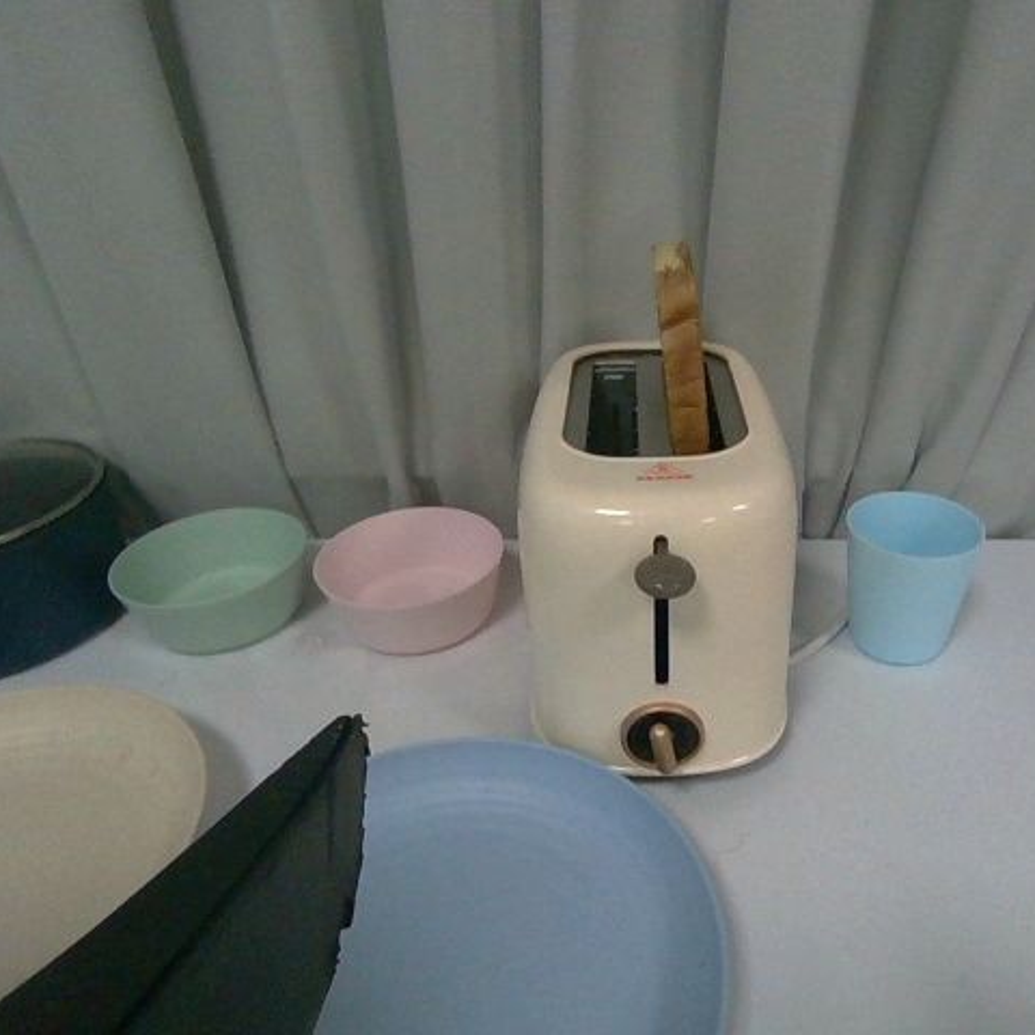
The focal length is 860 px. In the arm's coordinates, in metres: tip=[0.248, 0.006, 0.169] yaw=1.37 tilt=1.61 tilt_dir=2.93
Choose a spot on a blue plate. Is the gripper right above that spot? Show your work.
Blue plate: at (529, 887)
Where the gripper would land: below the picture
Offset right in the picture: about -0.053 m
Offset up in the picture: about 0.183 m
Picture right, in the arm's axes = (cos(yaw), sin(yaw)) = (cos(1.37), sin(1.37)) = (0.199, 0.980)
Picture up, in the arm's axes = (-sin(yaw), cos(yaw)) = (-0.980, 0.199)
Move = offset right * picture right + offset up * picture up = -0.053 * (0.199, 0.980) + 0.183 * (-0.980, 0.199) = (-0.190, -0.016) m
Goal = tip + move = (0.248, 0.006) + (-0.190, -0.016) = (0.058, -0.010) m
Distance to move = sqrt((-0.190)^2 + (-0.016)^2) = 0.191 m
Lined up (within 0.02 m)? 0.191 >= 0.02, so no
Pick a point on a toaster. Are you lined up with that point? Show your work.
Toaster: at (594, 572)
Where the gripper would land: below the picture
Offset right in the picture: about -0.020 m
Offset up in the picture: about 0.240 m
Picture right, in the arm's axes = (cos(yaw), sin(yaw)) = (cos(1.37), sin(1.37)) = (0.199, 0.980)
Picture up, in the arm's axes = (-sin(yaw), cos(yaw)) = (-0.980, 0.199)
Move = offset right * picture right + offset up * picture up = -0.020 * (0.199, 0.980) + 0.240 * (-0.980, 0.199) = (-0.239, 0.028) m
Goal = tip + move = (0.248, 0.006) + (-0.239, 0.028) = (0.009, 0.034) m
Distance to move = sqrt((-0.239)^2 + 0.028^2) = 0.241 m
Lined up (within 0.02 m)? 0.241 >= 0.02, so no
